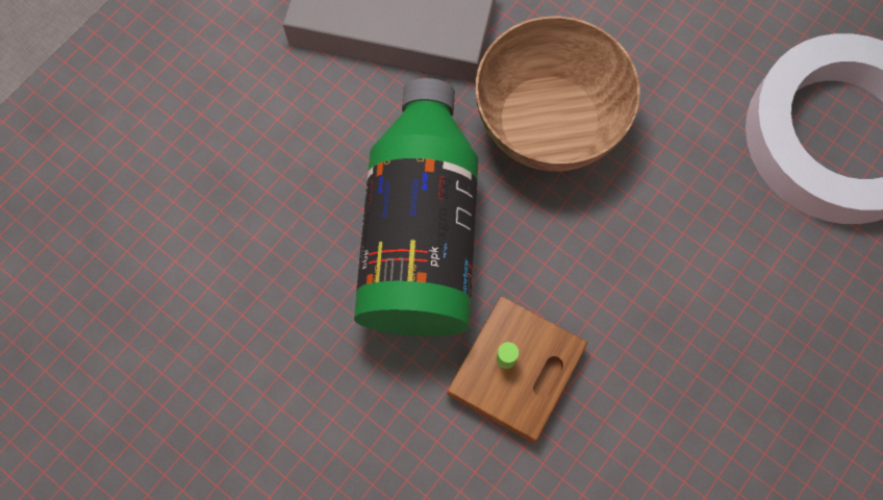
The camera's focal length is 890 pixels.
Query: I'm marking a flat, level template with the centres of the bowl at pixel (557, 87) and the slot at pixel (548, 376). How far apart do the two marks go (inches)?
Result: 6.2
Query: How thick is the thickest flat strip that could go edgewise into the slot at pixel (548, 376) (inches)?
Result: 0.4
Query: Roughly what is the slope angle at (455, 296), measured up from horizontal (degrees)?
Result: 48
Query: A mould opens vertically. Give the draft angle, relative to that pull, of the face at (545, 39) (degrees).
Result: 19
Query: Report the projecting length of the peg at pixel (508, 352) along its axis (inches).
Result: 0.7
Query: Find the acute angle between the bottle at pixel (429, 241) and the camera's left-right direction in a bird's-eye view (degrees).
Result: 86
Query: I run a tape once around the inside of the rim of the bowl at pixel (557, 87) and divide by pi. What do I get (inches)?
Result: 3.5
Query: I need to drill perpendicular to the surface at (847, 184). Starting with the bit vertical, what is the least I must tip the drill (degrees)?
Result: 0
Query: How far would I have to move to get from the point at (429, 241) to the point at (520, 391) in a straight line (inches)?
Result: 3.8
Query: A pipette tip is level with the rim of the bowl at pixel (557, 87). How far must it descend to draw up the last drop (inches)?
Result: 1.6
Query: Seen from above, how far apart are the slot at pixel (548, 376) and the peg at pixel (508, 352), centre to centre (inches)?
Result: 1.0
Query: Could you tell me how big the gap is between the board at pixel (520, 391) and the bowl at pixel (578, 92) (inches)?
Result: 2.9
